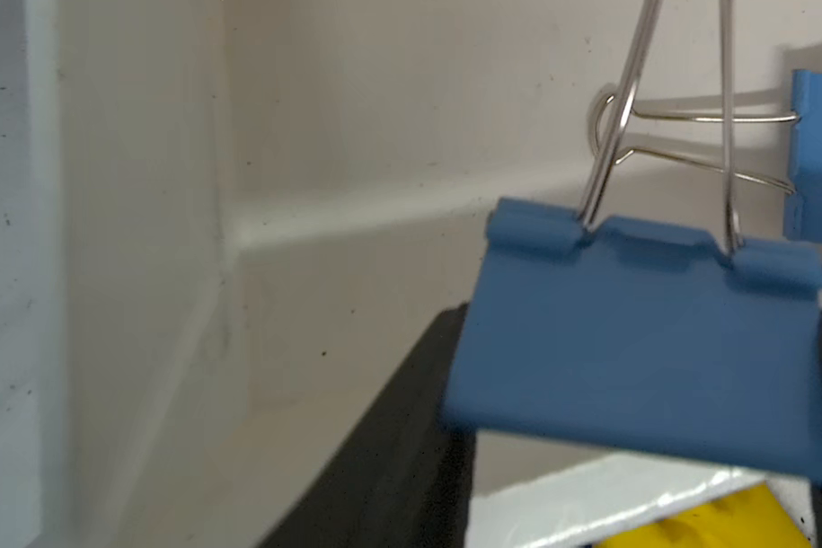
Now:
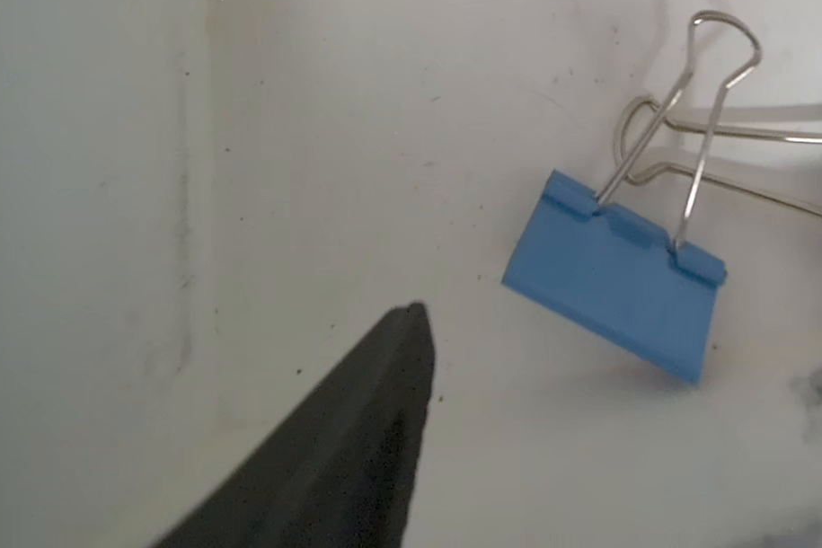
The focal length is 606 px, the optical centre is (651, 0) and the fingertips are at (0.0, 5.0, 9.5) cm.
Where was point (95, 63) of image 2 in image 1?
[154, 85]
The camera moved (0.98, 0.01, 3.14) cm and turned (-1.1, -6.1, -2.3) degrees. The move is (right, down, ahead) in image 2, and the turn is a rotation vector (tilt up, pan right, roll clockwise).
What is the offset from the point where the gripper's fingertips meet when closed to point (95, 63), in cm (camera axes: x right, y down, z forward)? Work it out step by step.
Match in image 1: (154, 85)
Lens distortion: small
Without the rotation = (154, 85) rotated by (1.1, 6.1, 2.3) degrees = (252, 50)
Disparity in x = 252 - 95 = 157 px
Pixels from centre = 252 - 651 = -399 px
Depth = (focal length * move right - pixels from centre * move ahead) / disparity = (606 * 0.98 - (-399) * 3.14) / 157 = (593.88 - (-1252.86)) / 157 = 1846.74 / 157 = 11.8 cm
Right of the camera = (x - centre x) * depth / focal length = (95 - 651) * 11.8 / 606 = -10.8 cm
Down from the camera = (y - centre y) * depth / focal length = (63 - 0) * 11.8 / 606 = 1.2 cm
Offset = (right, down, depth) - fingertips = (-10.8, 1.2, 11.8) - (0.0, 5.0, 9.5) = (-10.8, -3.8, 2.3) cm
Between the fingers? no
